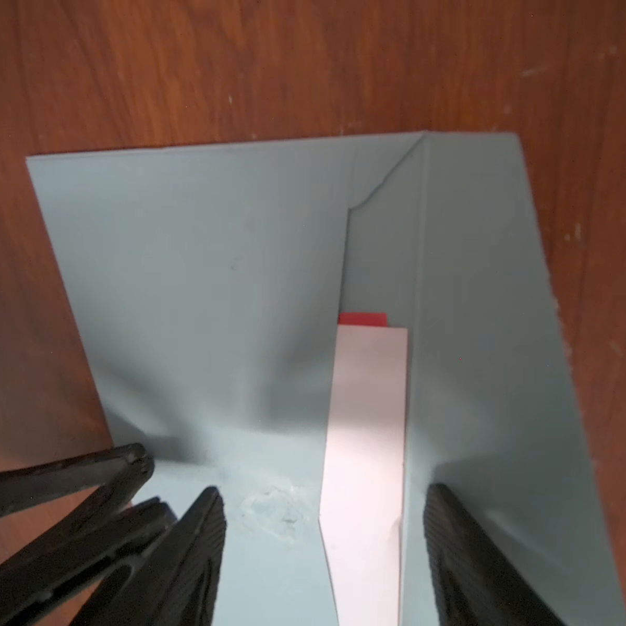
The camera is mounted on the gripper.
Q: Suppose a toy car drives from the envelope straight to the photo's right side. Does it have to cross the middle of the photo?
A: Yes
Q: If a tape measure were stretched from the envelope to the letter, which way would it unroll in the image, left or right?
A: Right
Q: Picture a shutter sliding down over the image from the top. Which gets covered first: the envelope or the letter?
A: The envelope
